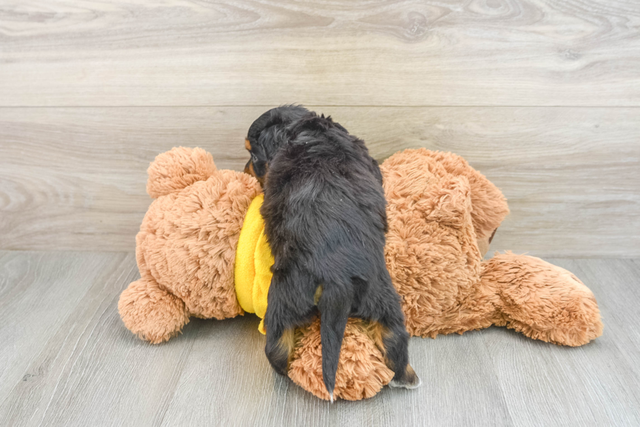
The breadth of the brown teddy bear at pixel 418,255 is about 248 mm.
The yellow fabric is roughly 38 mm across.
The range from the camera to the yellow fabric is 597 mm.
